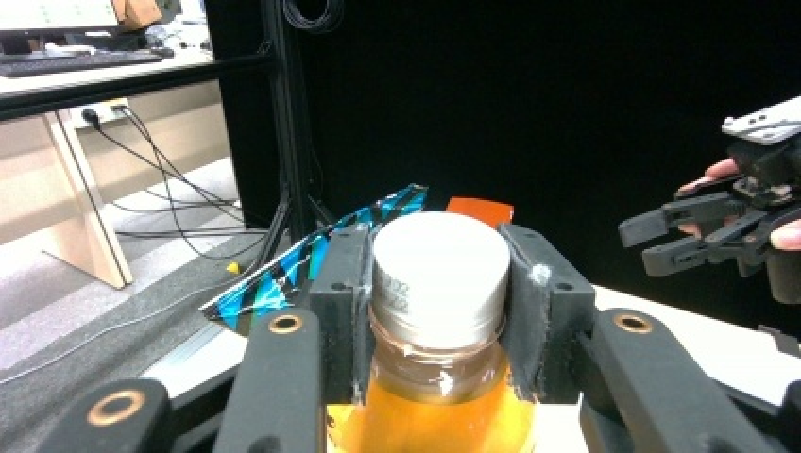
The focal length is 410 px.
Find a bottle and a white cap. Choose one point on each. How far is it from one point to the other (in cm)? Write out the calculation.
Bottle: pixel (443, 406), depth: about 8.7 cm
White cap: pixel (441, 270), depth: about 8.4 cm
Gap across the image: about 2.9 cm
Depth gap = 8.7 - 8.4 = 0.3 cm
Straight-line distance = sqrt(gap across the image^2 + depth gap^2) = sqrt(2.9^2 + 0.3^2) = 2.9 cm
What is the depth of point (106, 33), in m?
1.579
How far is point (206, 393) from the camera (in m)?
0.065
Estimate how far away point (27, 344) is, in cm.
127.3
